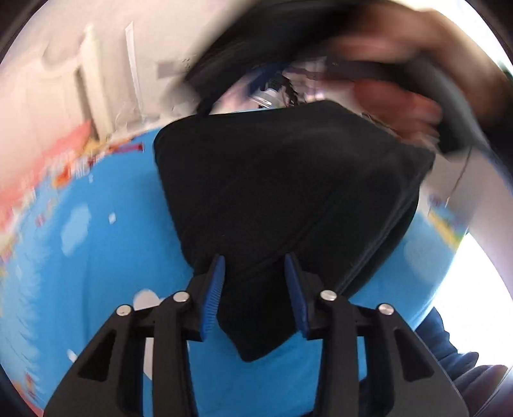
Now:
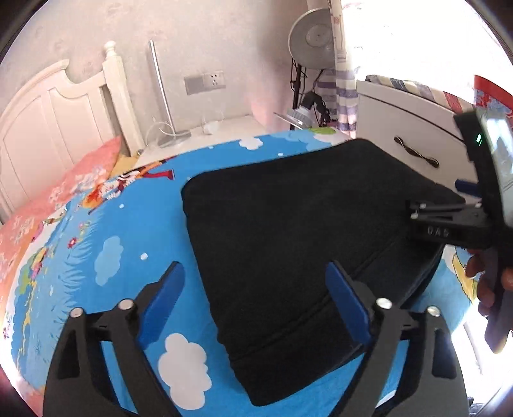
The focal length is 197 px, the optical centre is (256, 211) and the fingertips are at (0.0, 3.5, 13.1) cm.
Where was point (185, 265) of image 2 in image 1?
[155, 216]
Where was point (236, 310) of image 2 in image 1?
[211, 242]
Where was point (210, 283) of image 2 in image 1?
[180, 219]
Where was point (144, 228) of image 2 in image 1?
[113, 193]
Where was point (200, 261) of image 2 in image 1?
[171, 199]
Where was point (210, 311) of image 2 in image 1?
[182, 251]
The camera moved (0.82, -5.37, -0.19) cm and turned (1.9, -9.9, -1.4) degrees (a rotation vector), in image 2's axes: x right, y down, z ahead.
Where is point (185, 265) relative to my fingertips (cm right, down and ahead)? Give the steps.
Match in image 1: (155, 216)
Lens distortion: small
Corrected for the turn = (155, 216) rotated by (-1.9, 9.9, 1.4) degrees = (195, 220)
Parallax in y = 220 − 265 = -45 px
Pixels from centre = 220 − 211 = 9 px
Depth = (focal length × move down − pixels from centre × move ahead) ÷ parallax = (197 × (-5.37) − 9 × (-0.19)) ÷ (-45) = (-1057.89 − (-1.71)) ÷ (-45) = -1056.18 ÷ (-45) = 23.5 cm
Right of the camera ≈ -9.1 cm
Down from the camera ≈ 6.9 cm
From the fingertips = (right, down, depth) − fingertips = (-9.1, 6.9, 23.5) − (0.0, 3.5, 13.1) = (-9.1, 3.4, 10.4) cm
Between the fingers? no
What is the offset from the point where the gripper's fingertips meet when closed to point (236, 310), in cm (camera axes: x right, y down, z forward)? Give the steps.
Match in image 1: (211, 242)
Lens distortion: too large to triangulate
Depth ≈ 15.2 cm
Right of the camera ≈ -1.6 cm
Down from the camera ≈ 8.5 cm
From the fingertips = (right, down, depth) − fingertips = (-1.6, 8.5, 15.2) − (0.0, 3.5, 13.1) = (-1.6, 5.0, 2.1) cm
Between the fingers? no
